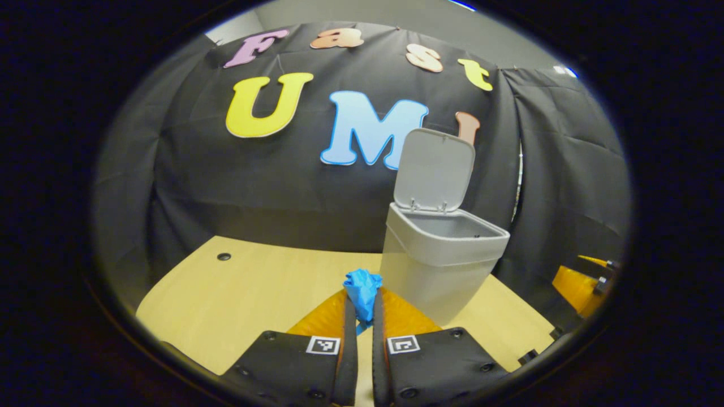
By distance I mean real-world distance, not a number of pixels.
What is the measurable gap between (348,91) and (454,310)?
787mm

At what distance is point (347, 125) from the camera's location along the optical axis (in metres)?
0.551

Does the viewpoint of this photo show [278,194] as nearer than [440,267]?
No

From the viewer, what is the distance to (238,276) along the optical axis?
0.419 meters

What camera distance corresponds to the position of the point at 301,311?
0.350 metres

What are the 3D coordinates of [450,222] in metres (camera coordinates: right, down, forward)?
(0.239, 0.038, 0.436)

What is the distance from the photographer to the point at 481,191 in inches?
27.76

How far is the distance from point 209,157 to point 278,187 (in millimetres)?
332

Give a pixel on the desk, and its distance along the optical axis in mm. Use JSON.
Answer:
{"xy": [237, 289], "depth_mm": 366}

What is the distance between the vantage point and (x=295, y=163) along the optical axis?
57.0 cm

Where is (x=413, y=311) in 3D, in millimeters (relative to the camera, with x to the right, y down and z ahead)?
(33, 71, 92)

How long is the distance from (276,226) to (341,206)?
0.264m

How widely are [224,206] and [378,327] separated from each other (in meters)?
0.725

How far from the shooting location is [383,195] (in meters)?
0.666

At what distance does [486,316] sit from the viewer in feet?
1.072

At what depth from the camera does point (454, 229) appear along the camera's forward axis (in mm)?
441

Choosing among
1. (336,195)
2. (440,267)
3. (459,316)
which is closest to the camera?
(440,267)

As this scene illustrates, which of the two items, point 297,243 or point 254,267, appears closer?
point 254,267
